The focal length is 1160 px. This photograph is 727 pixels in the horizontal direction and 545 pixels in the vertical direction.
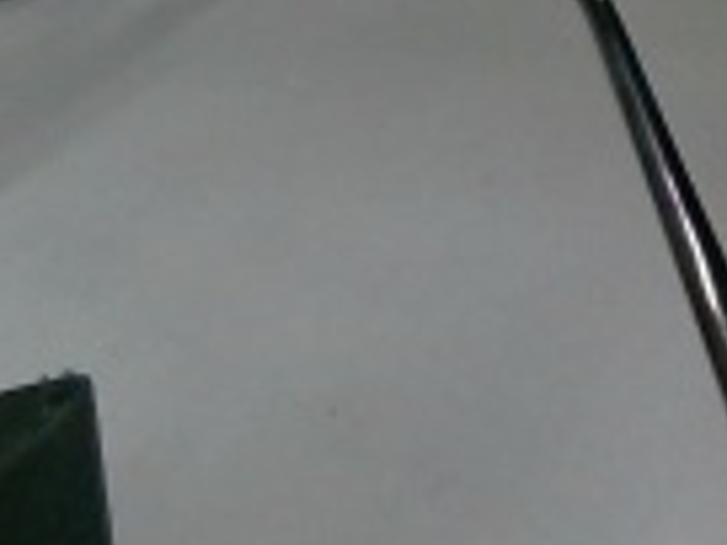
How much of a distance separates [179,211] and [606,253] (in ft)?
0.215

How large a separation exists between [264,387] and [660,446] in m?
0.054

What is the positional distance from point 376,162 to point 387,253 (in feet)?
0.067

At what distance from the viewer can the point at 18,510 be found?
80 mm

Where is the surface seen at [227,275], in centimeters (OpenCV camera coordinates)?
(-1.9, 0.1, 17.5)

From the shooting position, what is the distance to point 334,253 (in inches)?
7.00

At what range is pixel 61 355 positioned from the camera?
0.545 ft

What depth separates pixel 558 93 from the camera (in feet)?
0.668

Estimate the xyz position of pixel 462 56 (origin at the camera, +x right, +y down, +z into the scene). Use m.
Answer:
(0.019, -0.039, 0.210)

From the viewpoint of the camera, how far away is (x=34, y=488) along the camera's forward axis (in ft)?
0.265

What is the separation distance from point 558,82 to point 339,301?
6.3 centimetres

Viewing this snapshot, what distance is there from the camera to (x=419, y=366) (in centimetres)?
16.3

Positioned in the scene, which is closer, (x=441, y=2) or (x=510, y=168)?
(x=510, y=168)

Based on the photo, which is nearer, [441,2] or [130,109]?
[130,109]

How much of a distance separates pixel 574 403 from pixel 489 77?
0.235ft

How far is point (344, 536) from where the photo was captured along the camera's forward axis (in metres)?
0.145

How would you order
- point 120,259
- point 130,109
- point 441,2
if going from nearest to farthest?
1. point 120,259
2. point 130,109
3. point 441,2

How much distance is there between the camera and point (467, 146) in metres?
0.194

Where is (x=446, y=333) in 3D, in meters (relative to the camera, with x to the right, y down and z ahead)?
(0.012, 0.009, 0.167)

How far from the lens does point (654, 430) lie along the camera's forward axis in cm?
15.5

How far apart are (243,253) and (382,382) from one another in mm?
31

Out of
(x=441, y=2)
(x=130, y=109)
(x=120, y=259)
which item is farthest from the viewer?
(x=441, y=2)
